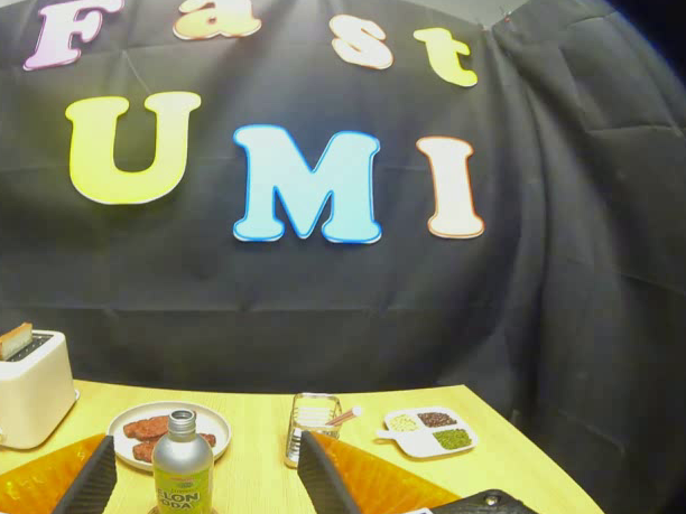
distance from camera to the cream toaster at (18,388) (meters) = 0.33
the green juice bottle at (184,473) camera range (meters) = 0.26
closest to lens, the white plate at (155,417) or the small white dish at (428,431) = white plate
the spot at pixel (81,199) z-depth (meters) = 0.68
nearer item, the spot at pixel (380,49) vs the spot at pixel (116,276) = spot at pixel (116,276)
